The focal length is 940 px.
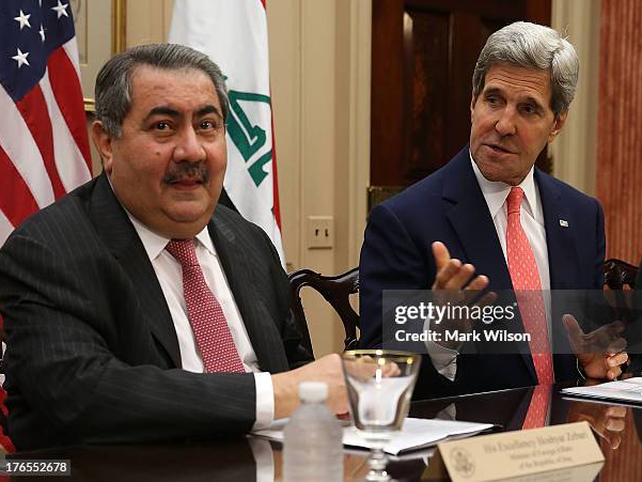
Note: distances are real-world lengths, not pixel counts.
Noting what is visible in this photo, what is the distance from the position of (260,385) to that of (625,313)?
1.59 metres

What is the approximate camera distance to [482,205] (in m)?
2.49

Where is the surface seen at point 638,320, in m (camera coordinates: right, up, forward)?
(0.92, -0.23, 2.73)

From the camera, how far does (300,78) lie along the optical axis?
13.7 ft

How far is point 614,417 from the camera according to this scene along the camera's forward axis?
179cm

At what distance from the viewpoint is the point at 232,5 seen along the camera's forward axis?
11.3 feet

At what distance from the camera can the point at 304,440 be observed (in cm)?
113

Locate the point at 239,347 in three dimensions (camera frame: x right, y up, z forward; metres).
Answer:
(-0.17, -0.22, 1.93)

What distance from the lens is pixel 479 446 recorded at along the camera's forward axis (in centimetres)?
123

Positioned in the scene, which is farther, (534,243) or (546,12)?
(546,12)

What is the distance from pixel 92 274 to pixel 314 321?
257 centimetres

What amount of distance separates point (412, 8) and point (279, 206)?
1.42 meters

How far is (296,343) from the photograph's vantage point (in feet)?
7.04

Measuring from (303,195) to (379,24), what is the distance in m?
0.95

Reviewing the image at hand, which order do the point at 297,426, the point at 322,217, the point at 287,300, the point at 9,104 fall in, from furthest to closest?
the point at 322,217 → the point at 9,104 → the point at 287,300 → the point at 297,426

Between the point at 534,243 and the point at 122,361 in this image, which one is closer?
the point at 122,361

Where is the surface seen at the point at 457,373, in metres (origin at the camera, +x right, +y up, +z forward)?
(0.34, -0.33, 2.32)

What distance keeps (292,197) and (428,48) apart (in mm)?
1170

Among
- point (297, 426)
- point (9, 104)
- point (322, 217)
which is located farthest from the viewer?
point (322, 217)

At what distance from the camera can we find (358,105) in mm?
4289

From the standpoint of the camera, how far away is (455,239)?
2.46 m

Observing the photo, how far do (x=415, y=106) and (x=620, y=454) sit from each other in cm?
335

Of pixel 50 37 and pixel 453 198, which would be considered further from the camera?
pixel 50 37
